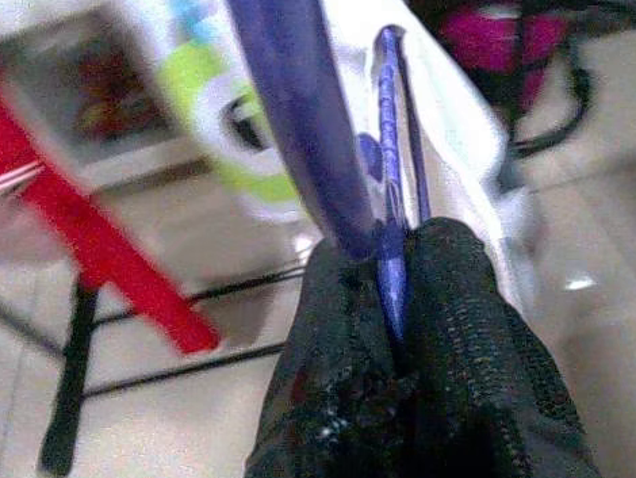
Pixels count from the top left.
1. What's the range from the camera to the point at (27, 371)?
973 millimetres
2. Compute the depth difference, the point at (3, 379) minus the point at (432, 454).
916 millimetres
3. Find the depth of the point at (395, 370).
70 millimetres
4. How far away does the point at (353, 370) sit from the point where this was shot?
63 millimetres
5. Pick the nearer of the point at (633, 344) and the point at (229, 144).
The point at (229, 144)
